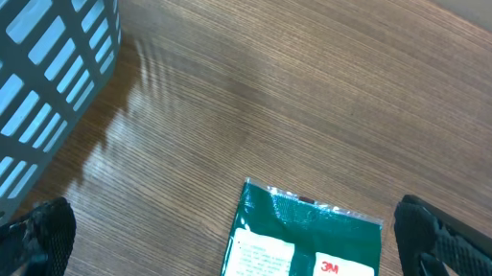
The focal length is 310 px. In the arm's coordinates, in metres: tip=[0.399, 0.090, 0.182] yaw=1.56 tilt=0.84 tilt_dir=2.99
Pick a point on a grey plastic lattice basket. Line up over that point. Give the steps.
Grey plastic lattice basket: at (26, 30)
Going straight down, the gripper lands at: (202, 220)
Error right in the picture ≈ -0.094 m
Error up in the picture ≈ 0.081 m
Picture right, in the arm's axes = (cos(yaw), sin(yaw)) = (cos(1.56), sin(1.56)) = (0.011, 1.000)
Picture up, in the arm's axes = (-sin(yaw), cos(yaw)) = (-1.000, 0.011)
Move = error right × picture right + error up × picture up = -0.094 × (0.011, 1.000) + 0.081 × (-1.000, 0.011) = (-0.082, -0.093) m
Goal = tip + move = (0.399, 0.090) + (-0.082, -0.093) = (0.317, -0.003) m
Length of the move = √((-0.082)² + (-0.093)²) = 0.124 m
Lined up already (within 0.02 m)? 0.124 ≥ 0.02, so no
